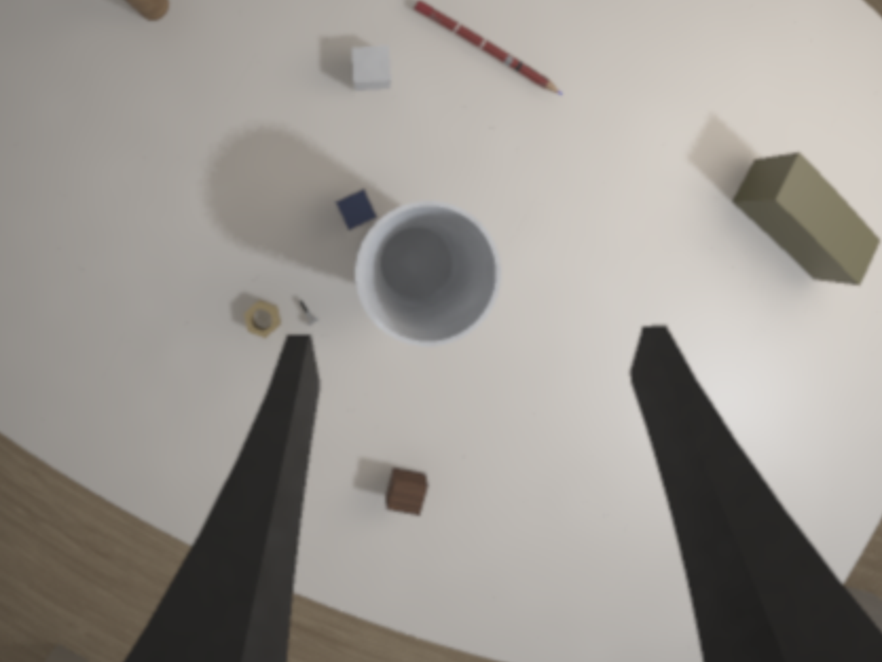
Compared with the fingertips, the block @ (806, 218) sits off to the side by 309 mm right.
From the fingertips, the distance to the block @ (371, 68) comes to 357 mm.
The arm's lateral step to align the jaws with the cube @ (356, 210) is 59 mm left.
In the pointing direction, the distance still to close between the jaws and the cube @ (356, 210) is 297 mm.
